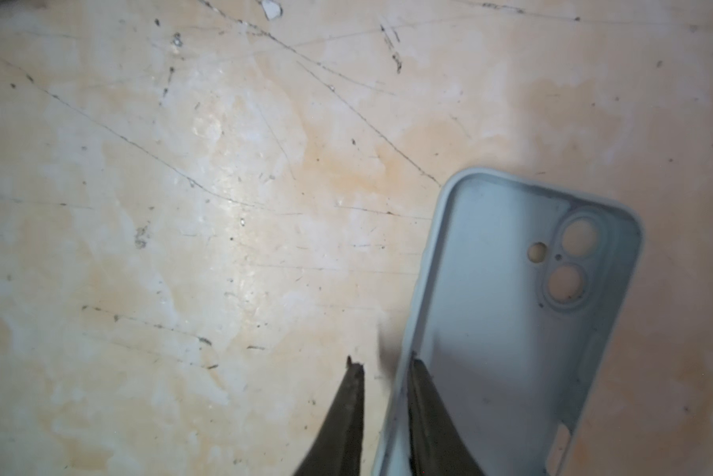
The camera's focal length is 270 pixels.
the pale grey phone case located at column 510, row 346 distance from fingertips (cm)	5.6
